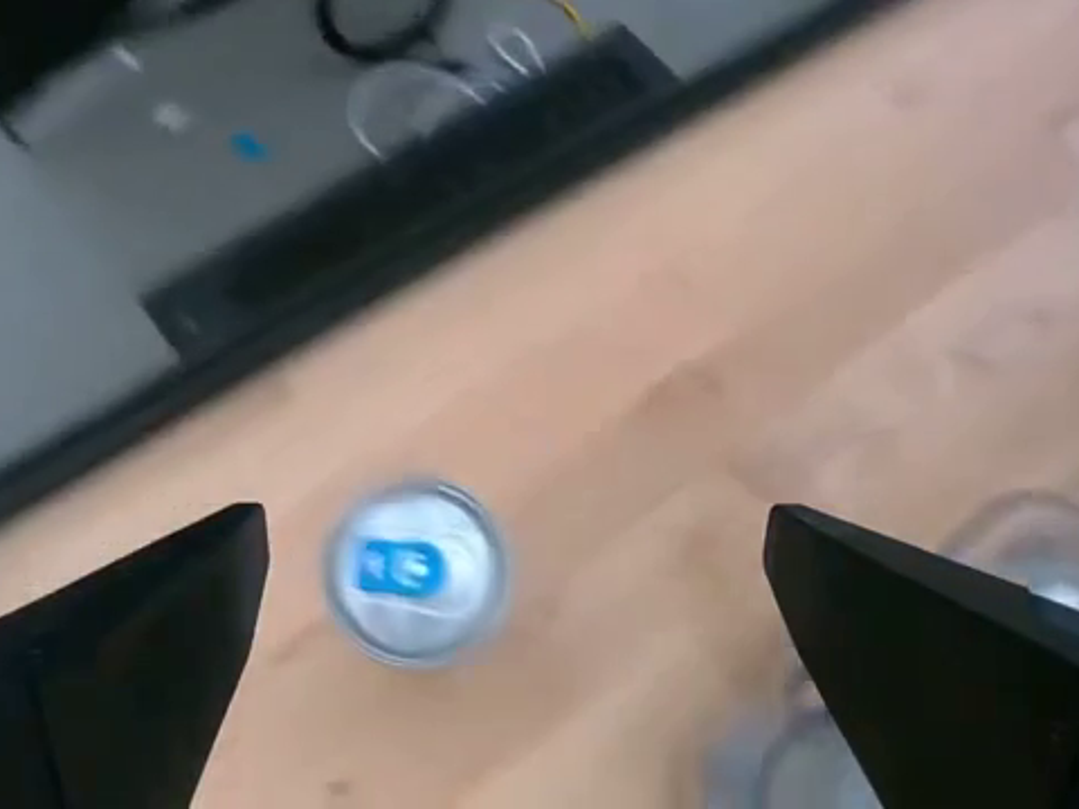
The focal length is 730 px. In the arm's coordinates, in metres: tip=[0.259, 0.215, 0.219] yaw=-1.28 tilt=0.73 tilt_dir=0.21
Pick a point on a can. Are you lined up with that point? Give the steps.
Can: pixel (419, 560)
Going straight down, the gripper lands at: (478, 609)
Offset right in the image ≈ -0.015 m
Offset up in the image ≈ 0.012 m
Image right, in the arm's axes = (cos(yaw), sin(yaw)) = (cos(-1.28), sin(-1.28)) = (0.287, -0.958)
Image up, in the arm's axes = (-sin(yaw), cos(yaw)) = (0.958, 0.287)
Move = offset right × image right + offset up × image up = -0.015 × (0.287, -0.958) + 0.012 × (0.958, 0.287) = (0.007, 0.018) m
New position = tip + move = (0.259, 0.215) + (0.007, 0.018) = (0.266, 0.233) m
Distance to move = √(0.007² + 0.018²) = 0.019 m
Lined up (within 0.02 m)? 0.019 < 0.02, so yes
